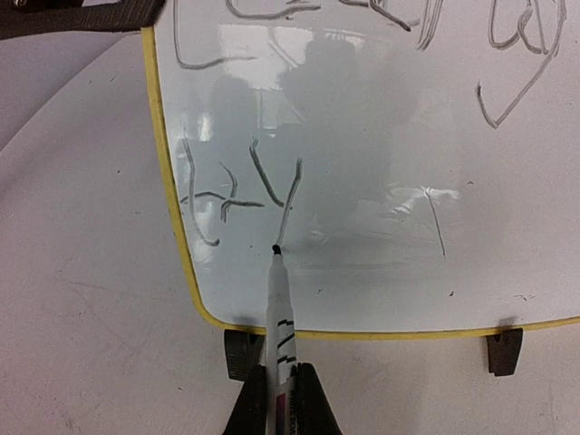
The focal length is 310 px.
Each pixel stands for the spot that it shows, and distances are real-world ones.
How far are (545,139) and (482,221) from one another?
4.7 centimetres

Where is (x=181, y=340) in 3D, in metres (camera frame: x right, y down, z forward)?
(-0.067, 0.081, 0.190)

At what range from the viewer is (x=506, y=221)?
118 millimetres

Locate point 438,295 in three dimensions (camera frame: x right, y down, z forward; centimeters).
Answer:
(7.8, 3.9, 14.1)

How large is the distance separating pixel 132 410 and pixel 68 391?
0.061m

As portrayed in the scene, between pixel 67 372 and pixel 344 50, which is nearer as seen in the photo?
pixel 344 50

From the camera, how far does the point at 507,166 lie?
4.20 inches

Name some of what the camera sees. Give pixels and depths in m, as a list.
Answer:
- white marker [280,313]: 0.108 m

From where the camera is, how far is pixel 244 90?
0.358ft

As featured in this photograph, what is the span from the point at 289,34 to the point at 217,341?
0.176m

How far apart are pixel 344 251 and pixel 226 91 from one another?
0.274ft

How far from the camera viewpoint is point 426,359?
0.165 meters

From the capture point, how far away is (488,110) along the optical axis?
9.8 cm

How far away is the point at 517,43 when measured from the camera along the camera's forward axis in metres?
0.083

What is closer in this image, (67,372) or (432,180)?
(432,180)

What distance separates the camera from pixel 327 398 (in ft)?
0.526

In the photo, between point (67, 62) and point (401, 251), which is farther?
point (67, 62)

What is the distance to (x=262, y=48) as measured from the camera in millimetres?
101
